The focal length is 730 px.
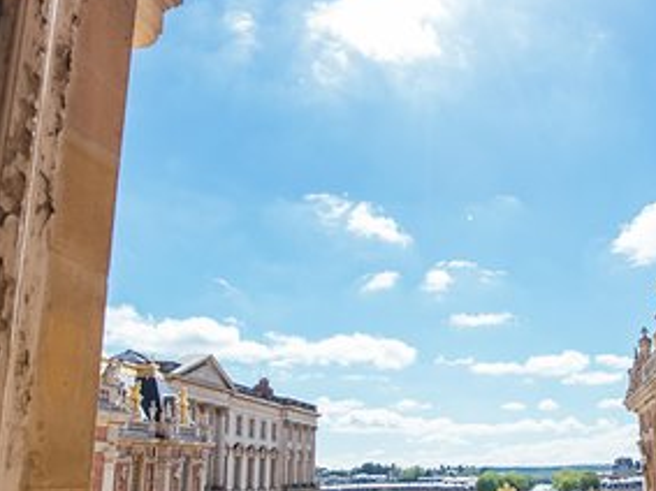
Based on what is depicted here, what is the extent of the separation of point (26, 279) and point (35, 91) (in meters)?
0.54

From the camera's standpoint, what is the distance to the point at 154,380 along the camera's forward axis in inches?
1582

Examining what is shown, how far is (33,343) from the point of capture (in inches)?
86.4

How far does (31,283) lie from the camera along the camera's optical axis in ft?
7.23

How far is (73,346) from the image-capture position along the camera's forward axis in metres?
2.45

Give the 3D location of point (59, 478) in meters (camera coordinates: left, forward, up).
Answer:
(0.79, 2.29, -0.71)

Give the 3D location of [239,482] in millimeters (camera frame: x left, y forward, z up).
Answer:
(6470, 56551, -18508)

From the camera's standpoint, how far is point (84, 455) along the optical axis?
2479 millimetres

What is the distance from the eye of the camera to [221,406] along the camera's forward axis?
5470 cm

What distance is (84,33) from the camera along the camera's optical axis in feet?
8.83

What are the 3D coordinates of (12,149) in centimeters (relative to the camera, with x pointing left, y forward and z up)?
(83, 217, 25)

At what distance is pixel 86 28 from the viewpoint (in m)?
2.72

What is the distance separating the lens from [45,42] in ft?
7.69
